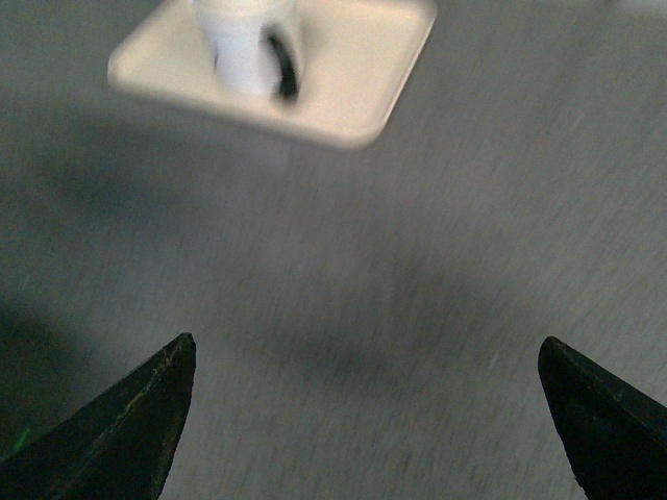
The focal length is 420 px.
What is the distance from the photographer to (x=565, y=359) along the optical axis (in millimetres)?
89

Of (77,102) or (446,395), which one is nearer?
(446,395)

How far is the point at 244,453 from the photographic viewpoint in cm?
26.2

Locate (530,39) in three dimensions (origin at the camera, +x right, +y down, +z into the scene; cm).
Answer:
(21.9, -24.0, 45.6)

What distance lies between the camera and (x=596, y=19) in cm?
47.1

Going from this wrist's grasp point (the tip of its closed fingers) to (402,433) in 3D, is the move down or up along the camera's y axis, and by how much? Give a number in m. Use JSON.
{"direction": "down", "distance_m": 0.093}

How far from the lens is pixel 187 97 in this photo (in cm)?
41.9

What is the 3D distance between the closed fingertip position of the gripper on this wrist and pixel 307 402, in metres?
0.195

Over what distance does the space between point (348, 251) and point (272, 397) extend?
12.4 cm

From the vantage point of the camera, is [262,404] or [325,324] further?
[325,324]

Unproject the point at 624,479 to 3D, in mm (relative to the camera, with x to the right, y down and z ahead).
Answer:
(52, 40, 74)

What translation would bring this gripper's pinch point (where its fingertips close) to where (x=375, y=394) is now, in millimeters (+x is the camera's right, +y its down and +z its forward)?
(20, 71, 179)

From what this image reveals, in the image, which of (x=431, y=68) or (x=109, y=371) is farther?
(x=431, y=68)

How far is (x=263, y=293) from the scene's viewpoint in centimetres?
31.8

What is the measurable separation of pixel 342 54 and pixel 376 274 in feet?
0.842

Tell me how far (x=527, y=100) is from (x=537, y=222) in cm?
14.6

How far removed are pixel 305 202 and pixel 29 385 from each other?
24.3 centimetres

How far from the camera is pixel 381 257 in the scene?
12.98 inches

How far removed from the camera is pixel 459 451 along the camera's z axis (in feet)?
0.858

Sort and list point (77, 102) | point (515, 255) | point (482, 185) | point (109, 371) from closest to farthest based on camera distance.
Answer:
1. point (109, 371)
2. point (515, 255)
3. point (482, 185)
4. point (77, 102)

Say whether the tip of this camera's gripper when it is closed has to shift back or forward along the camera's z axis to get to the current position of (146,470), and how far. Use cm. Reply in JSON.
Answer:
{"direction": "back", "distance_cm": 2.2}

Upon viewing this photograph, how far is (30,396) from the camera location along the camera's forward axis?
0.926ft

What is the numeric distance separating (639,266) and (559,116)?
164mm

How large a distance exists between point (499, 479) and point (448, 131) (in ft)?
0.954

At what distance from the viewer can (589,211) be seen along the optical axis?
348 millimetres

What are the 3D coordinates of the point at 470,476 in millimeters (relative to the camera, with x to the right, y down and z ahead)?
(84, 137, 254)

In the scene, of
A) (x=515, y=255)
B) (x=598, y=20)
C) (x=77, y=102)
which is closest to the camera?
(x=515, y=255)
